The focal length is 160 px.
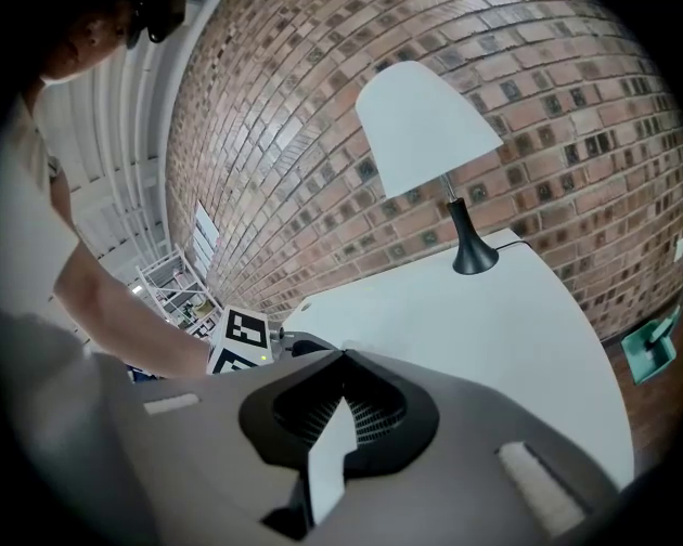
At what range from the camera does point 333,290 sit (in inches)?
25.66

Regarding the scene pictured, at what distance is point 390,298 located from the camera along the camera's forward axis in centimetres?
37.4

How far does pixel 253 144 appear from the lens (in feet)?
1.544

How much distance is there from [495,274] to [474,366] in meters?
0.176

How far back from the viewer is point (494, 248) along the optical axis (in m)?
0.272

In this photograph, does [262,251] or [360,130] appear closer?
[360,130]

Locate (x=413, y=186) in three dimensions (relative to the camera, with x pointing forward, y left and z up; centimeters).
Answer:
(19.1, -9.5, 11.4)

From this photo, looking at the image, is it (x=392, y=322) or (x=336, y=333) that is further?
(x=336, y=333)

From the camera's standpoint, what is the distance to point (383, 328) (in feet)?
0.989

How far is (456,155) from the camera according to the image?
141 millimetres

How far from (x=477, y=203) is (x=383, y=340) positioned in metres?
0.378

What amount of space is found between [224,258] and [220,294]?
2.802ft

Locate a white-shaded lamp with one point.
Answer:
(425, 120)

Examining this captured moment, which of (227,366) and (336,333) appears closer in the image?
(227,366)

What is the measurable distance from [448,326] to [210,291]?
2500 millimetres

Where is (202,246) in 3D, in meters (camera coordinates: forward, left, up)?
(1.195, 1.239, 0.232)

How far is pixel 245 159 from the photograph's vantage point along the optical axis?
52.2 centimetres

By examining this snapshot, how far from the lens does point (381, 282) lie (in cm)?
47.3
